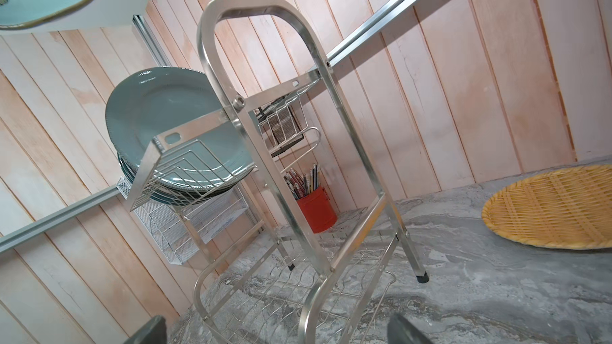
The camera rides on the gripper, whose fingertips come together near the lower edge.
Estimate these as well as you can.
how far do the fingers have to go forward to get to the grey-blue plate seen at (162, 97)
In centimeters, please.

31.9 centimeters.

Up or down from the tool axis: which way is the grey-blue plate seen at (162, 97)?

Up.

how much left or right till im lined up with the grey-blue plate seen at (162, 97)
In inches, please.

6.7 inches to the left.

